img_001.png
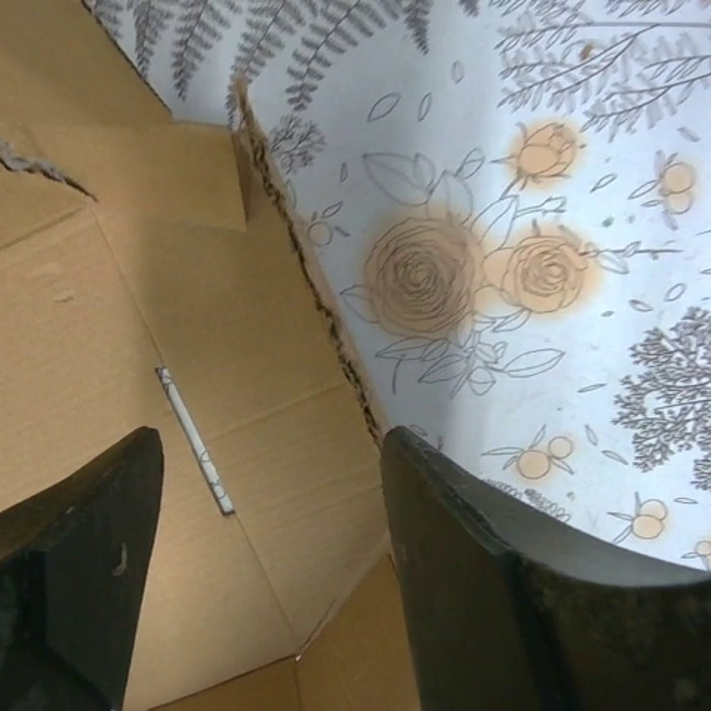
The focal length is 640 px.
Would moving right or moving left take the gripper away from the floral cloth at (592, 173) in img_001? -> left
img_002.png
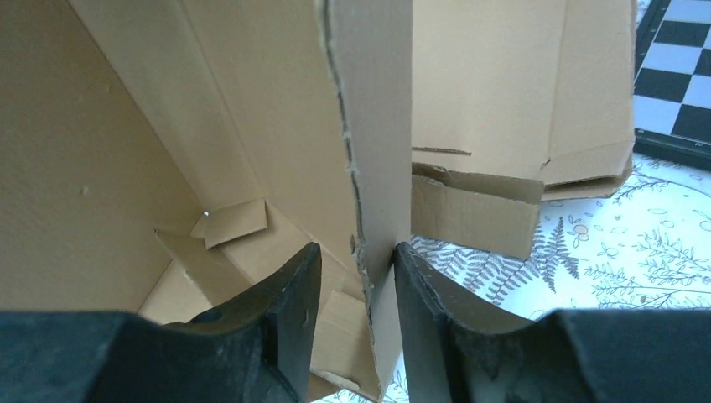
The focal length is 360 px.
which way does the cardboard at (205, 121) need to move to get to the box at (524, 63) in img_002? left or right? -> right
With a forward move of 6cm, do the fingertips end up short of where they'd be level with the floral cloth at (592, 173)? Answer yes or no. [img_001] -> yes
